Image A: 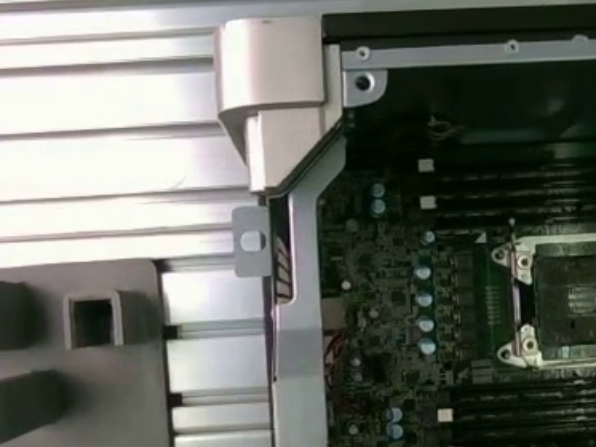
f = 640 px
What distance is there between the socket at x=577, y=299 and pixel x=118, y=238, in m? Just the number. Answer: 0.267
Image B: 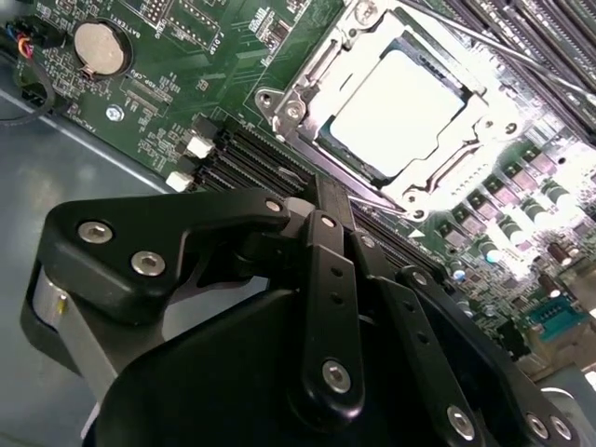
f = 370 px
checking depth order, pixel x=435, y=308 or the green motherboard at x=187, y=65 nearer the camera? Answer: pixel x=435, y=308
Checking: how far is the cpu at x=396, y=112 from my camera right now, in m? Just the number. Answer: 0.155
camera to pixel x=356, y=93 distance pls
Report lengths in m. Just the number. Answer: 0.151
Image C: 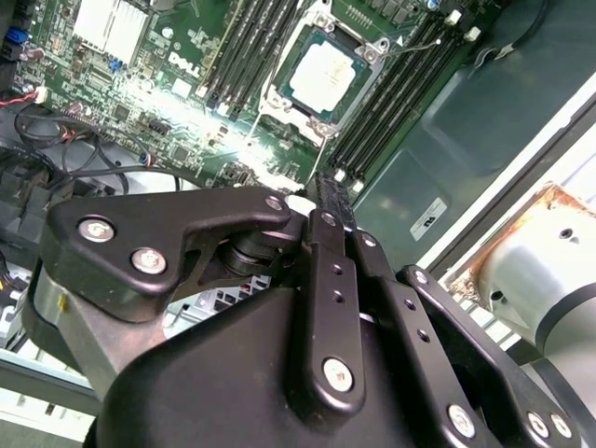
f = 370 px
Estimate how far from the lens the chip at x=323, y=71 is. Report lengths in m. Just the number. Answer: 0.296
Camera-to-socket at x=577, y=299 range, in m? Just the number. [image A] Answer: 0.344
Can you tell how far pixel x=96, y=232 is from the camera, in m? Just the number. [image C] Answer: 0.073
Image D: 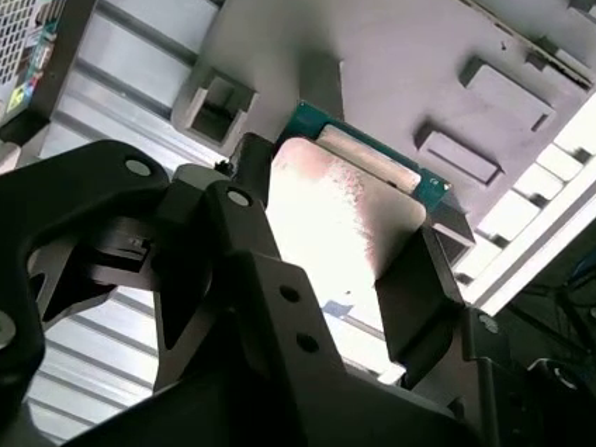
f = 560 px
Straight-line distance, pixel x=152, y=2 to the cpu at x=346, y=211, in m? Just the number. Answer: 0.242
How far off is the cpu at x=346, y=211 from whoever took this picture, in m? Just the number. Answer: 0.146
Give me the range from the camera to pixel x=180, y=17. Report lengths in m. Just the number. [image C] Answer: 0.281
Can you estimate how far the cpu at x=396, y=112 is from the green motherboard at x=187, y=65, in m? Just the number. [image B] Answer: 0.091
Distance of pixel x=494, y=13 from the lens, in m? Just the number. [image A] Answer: 0.212
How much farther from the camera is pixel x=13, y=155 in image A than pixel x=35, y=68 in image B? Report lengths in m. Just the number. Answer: 0.246
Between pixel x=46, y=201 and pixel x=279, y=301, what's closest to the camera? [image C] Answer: pixel x=279, y=301
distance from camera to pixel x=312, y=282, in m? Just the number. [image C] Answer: 0.088
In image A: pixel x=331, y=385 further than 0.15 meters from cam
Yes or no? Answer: Yes
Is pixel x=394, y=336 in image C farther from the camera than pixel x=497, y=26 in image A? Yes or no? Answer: No
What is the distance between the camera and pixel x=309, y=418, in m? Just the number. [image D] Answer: 0.068
